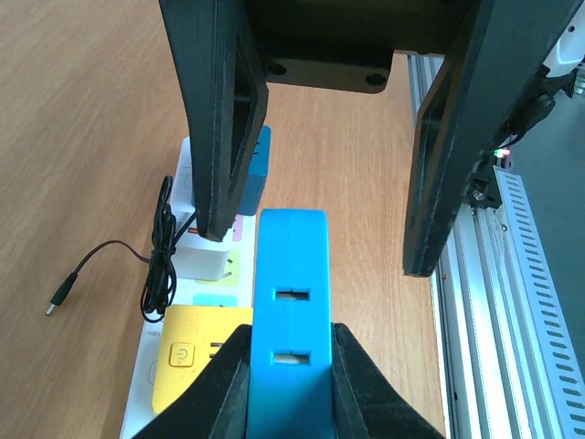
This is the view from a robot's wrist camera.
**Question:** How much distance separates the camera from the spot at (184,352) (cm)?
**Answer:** 19.9 cm

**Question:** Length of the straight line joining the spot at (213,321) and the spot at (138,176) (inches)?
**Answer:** 8.2 in

